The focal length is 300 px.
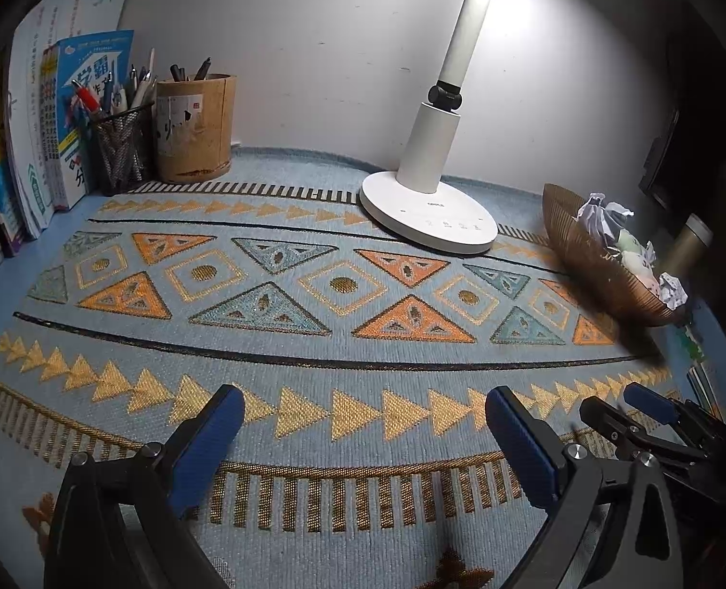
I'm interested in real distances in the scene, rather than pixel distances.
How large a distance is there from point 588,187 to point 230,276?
570 mm

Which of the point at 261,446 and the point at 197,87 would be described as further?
the point at 197,87

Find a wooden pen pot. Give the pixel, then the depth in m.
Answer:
(195, 127), 0.234 m

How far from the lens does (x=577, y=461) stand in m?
0.056

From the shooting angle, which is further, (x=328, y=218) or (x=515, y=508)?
(x=328, y=218)

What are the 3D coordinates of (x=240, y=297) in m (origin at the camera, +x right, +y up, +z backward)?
(-0.078, -0.002, -0.178)

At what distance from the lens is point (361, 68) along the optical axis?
0.283 meters

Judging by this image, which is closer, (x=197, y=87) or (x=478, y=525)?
(x=478, y=525)

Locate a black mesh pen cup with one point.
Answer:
[123,146]

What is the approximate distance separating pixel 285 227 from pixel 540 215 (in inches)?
15.82

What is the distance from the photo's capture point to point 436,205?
11.97 inches

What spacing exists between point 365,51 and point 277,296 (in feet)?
1.023

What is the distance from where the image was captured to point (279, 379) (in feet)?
0.474

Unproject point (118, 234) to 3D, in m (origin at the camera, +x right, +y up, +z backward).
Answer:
(-0.220, 0.056, -0.195)

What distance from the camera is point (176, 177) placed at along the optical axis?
0.266 m

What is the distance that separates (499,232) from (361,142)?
210 mm

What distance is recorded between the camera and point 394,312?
7.77 inches

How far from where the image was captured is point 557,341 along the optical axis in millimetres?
213

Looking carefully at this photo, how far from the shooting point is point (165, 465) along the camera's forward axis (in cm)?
5.7
